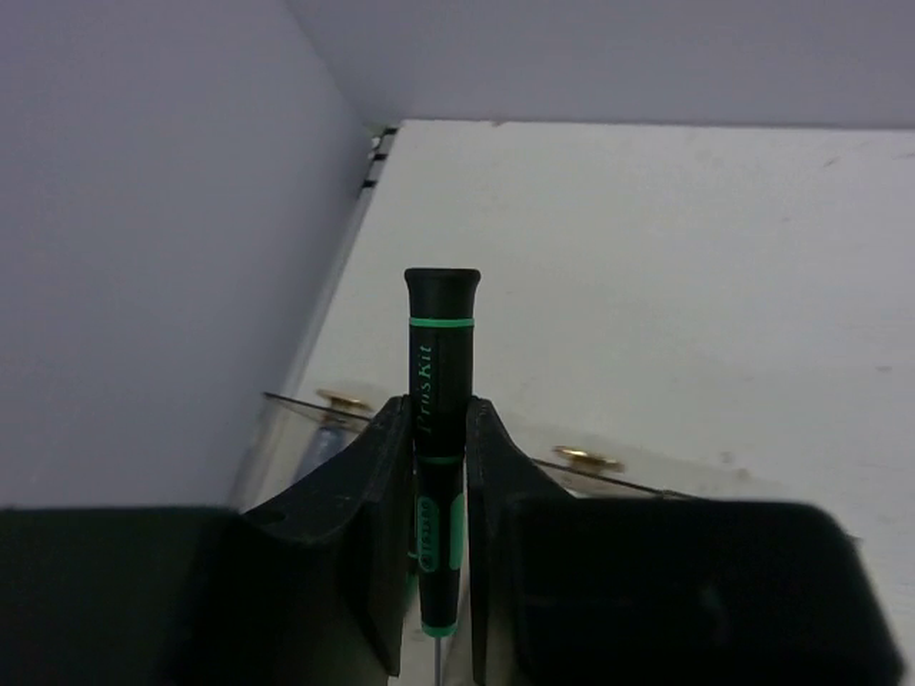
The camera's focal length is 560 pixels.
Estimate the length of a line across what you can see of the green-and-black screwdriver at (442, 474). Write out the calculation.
True size ≈ 9.3 cm
Edge pixels: (442, 269), (442, 636)
Size in pixels = 636 - 269 = 367 px
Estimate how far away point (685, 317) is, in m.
0.340
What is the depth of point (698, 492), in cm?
30.2
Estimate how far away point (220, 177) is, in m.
0.366
